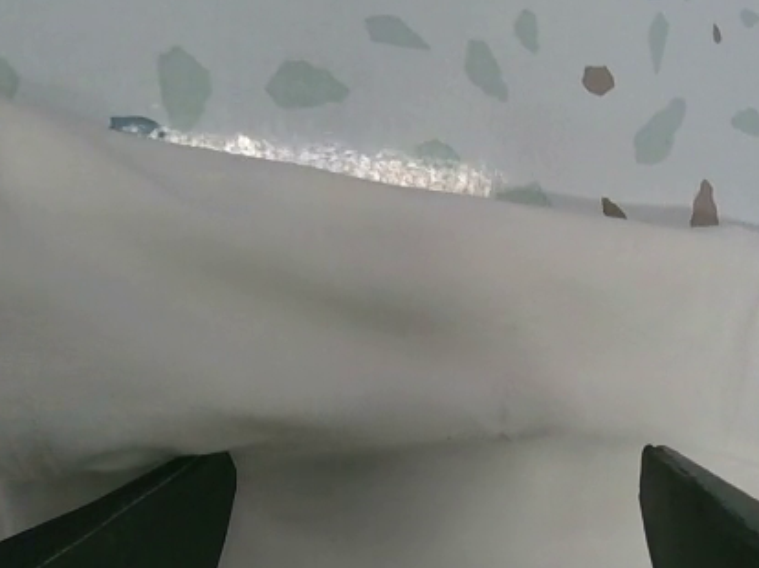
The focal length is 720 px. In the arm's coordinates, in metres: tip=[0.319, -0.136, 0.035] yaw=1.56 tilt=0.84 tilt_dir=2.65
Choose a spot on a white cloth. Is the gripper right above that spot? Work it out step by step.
White cloth: pixel (437, 378)
Spot straight below the gripper: (389, 435)
Gap right in the image ≈ 0.012 m
Gap up in the image ≈ 0.013 m
Image right, in the arm's axes = (cos(yaw), sin(yaw)) = (cos(1.56), sin(1.56)) = (0.011, 1.000)
Image up, in the arm's axes = (-sin(yaw), cos(yaw)) = (-1.000, 0.011)
Move = gap right × image right + gap up × image up = 0.012 × (0.011, 1.000) + 0.013 × (-1.000, 0.011) = (-0.013, 0.012) m
New position = tip + move = (0.319, -0.136) + (-0.013, 0.012) = (0.306, -0.124) m
Distance to move = √((-0.013)² + 0.012²) = 0.018 m
Lined up (within 0.02 m)? 0.018 < 0.02, so yes
